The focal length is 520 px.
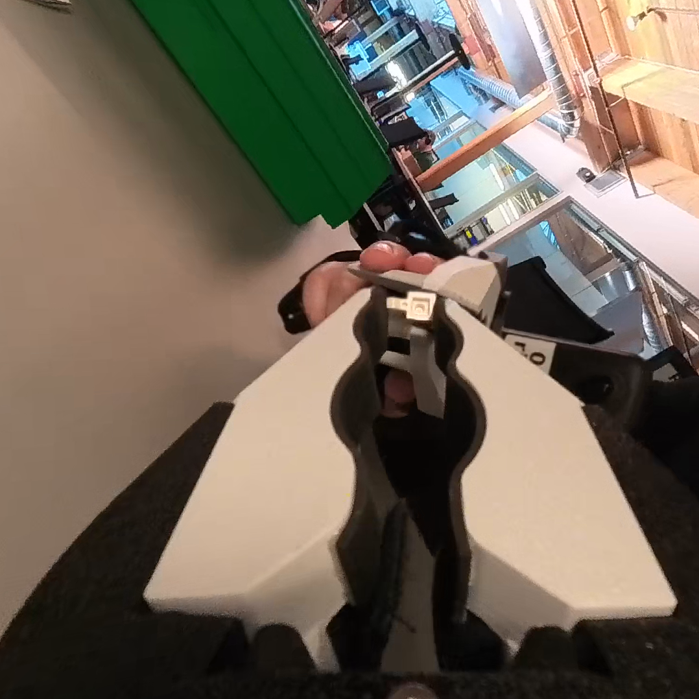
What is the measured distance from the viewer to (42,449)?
14.7 cm

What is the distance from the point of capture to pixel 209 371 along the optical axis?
23.5 cm

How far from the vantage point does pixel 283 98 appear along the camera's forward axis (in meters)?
0.431

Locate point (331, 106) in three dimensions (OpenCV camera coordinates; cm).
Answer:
(-1.0, -19.5, 42.6)

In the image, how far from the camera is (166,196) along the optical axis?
29.2 cm

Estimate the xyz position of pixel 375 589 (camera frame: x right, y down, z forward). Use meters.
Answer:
(0.009, 0.074, 0.160)

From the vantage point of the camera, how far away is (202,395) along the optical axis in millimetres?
221

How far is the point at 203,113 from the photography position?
0.423 metres

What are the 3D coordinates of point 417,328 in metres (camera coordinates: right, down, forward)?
(0.021, -0.006, 0.149)

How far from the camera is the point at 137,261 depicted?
235 mm

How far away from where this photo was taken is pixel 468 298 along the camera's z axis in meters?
0.165

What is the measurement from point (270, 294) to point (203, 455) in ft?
0.869

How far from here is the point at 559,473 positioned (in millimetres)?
78
